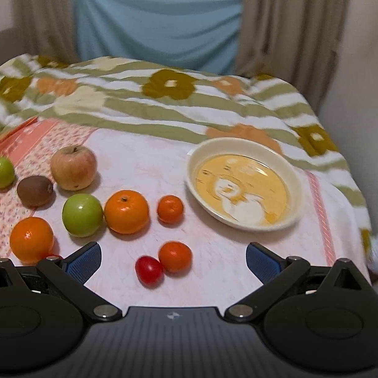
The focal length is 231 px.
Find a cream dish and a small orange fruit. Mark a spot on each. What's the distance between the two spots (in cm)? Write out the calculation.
Cream dish: at (297, 188), depth ≈ 34.4 cm
Small orange fruit: at (175, 257), depth ≈ 24.9 cm
Difference across the image ≈ 21.9 cm
Depth difference = 34.4 − 24.9 = 9.5 cm
Straight-line distance = √(difference across the image² + depth difference²) = √(21.9² + 9.5²) = 23.9 cm
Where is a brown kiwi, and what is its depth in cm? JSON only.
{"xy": [35, 191], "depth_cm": 29.2}
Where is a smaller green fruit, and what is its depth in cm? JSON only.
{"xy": [1, 172], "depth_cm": 30.4}
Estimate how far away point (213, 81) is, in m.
1.093
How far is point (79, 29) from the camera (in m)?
1.260
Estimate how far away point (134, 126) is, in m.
0.796
